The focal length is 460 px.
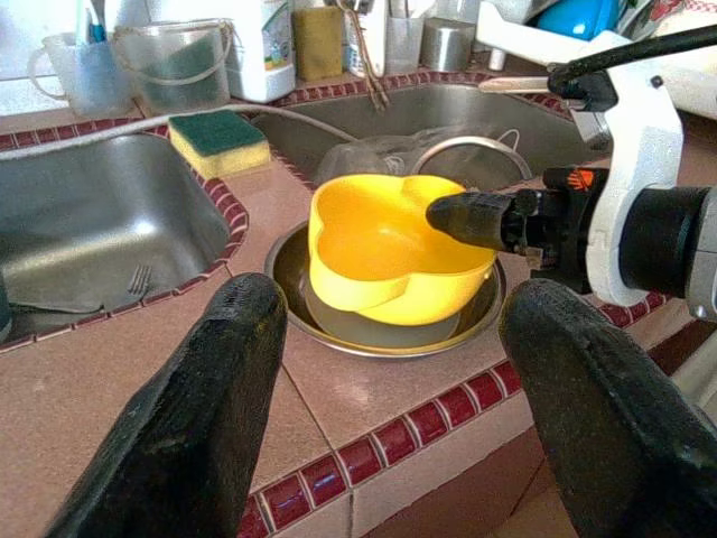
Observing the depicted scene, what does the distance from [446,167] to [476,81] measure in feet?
0.53

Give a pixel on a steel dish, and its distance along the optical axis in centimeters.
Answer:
(387, 336), 25.5 centimeters

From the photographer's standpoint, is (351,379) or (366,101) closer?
(351,379)

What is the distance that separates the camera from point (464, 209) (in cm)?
24.8

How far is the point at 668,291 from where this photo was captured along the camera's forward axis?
0.19m

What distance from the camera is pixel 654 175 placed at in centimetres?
19.4

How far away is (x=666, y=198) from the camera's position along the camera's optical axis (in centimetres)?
18.2

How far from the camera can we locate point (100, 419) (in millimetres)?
216

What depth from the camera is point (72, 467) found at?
0.20 m

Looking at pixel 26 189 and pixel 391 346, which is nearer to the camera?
pixel 391 346

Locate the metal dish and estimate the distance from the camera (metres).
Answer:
(336, 343), 0.242 metres

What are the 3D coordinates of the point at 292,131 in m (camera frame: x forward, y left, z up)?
(0.591, 0.091, 0.173)

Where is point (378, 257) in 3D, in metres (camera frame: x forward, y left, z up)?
(0.286, -0.010, 0.004)

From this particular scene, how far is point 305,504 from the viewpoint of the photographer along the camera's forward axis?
193 millimetres

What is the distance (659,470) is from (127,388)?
239 mm

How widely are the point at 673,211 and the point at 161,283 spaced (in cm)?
49.7

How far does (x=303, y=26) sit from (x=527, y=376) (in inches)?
24.72

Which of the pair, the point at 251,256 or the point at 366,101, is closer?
the point at 251,256

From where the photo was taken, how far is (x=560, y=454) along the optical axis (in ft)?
0.26
